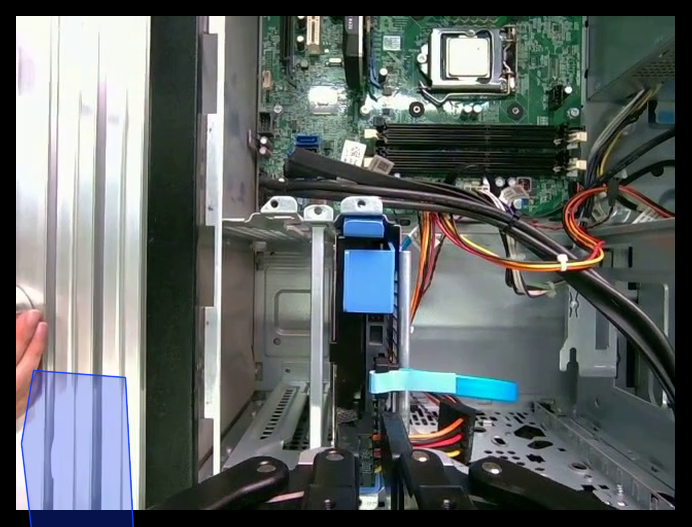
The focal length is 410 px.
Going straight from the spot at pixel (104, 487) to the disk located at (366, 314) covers 31.4 centimeters.
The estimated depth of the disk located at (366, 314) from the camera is 17.4 centimeters.
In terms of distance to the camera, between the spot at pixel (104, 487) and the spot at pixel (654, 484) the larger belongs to the spot at pixel (104, 487).
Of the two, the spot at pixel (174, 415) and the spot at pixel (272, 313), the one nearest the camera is the spot at pixel (174, 415).
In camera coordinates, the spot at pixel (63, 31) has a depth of 33.3 centimeters.
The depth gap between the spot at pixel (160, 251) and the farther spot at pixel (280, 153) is 15.8 centimeters.
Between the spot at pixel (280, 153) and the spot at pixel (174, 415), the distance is 21.5 centimeters.
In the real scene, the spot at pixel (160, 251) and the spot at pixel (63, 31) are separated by 30.7 centimeters, point to point.
